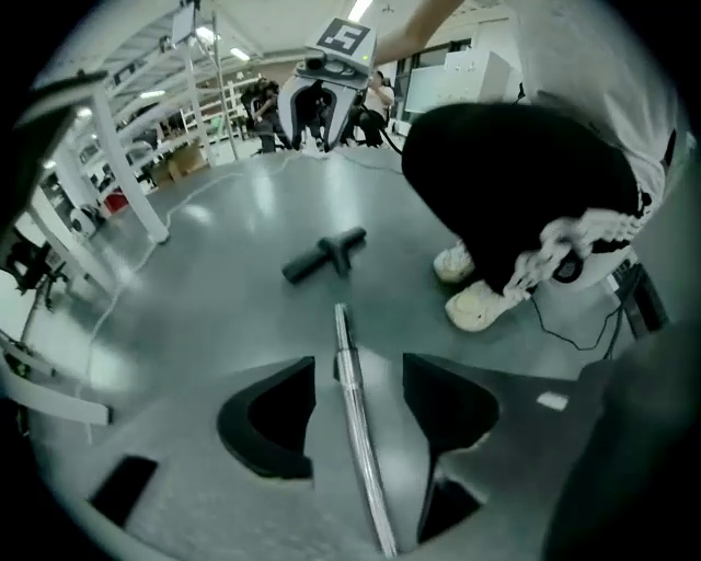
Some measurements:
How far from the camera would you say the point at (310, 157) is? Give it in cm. 95.1 centimetres from the camera.
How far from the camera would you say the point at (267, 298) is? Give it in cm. 35.3 centimetres from the camera.
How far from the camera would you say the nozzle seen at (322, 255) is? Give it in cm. 40.1 centimetres from the camera.
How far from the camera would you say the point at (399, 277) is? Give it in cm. 41.3 centimetres from the camera.
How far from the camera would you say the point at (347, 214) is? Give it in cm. 56.3 centimetres from the camera.
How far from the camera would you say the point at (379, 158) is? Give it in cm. 100.1 centimetres from the camera.
